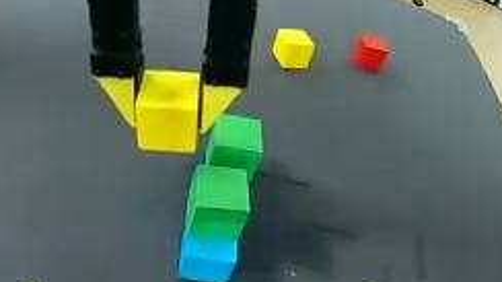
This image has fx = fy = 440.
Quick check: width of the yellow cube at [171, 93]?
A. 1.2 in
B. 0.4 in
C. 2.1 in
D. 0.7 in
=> A.
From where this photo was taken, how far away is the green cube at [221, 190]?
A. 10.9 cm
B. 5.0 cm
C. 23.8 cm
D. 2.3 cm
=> C.
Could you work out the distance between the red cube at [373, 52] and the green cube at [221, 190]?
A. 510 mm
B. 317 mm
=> B.
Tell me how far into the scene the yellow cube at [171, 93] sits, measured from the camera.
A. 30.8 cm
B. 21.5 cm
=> B.
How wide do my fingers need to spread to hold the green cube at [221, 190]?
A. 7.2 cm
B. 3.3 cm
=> B.
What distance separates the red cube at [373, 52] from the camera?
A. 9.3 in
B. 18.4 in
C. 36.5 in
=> B.
